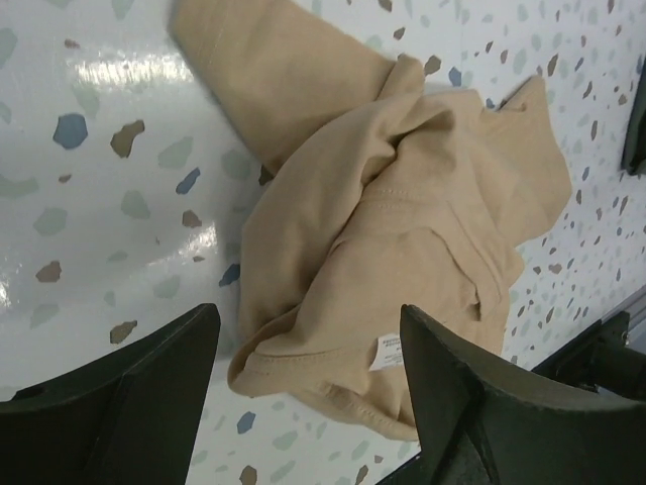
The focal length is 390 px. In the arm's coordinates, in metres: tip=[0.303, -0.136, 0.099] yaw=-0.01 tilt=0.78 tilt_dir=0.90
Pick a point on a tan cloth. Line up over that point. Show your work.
Tan cloth: pixel (405, 196)
Going straight down, the gripper lands at: (242, 263)
Offset right in the picture: about 0.056 m
Offset up in the picture: about 0.039 m
Picture right, in the arm's axes = (cos(yaw), sin(yaw)) = (cos(-0.01), sin(-0.01)) = (1.000, -0.010)
Picture up, in the arm's axes = (-sin(yaw), cos(yaw)) = (0.010, 1.000)
Move = offset right * picture right + offset up * picture up = 0.056 * (1.000, -0.010) + 0.039 * (0.010, 1.000) = (0.056, 0.038) m
New position = tip + move = (0.303, -0.136) + (0.056, 0.038) = (0.359, -0.098) m
Distance to move = sqrt(0.056^2 + 0.038^2) = 0.068 m
Lined up already (within 0.02 m)? 0.068 >= 0.02, so no
